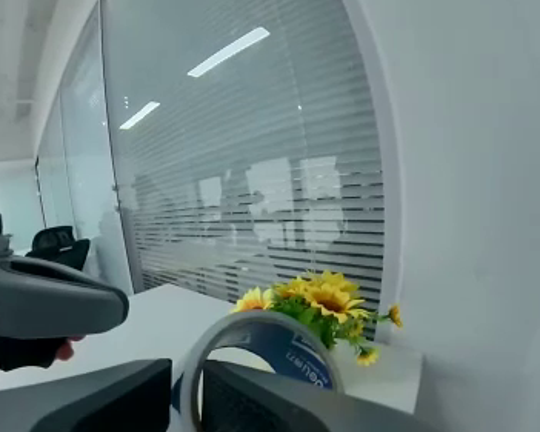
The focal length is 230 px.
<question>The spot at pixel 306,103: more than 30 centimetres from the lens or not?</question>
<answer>Yes</answer>
